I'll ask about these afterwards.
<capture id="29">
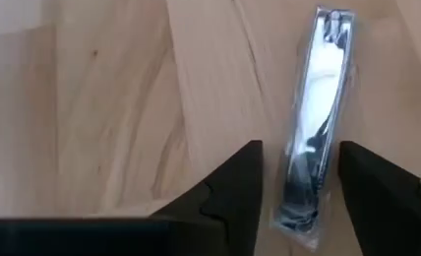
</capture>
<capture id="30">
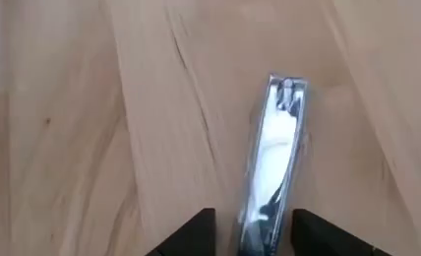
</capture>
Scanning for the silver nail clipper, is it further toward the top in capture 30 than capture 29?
no
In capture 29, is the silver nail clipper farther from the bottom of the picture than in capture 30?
yes
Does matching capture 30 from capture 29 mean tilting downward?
no
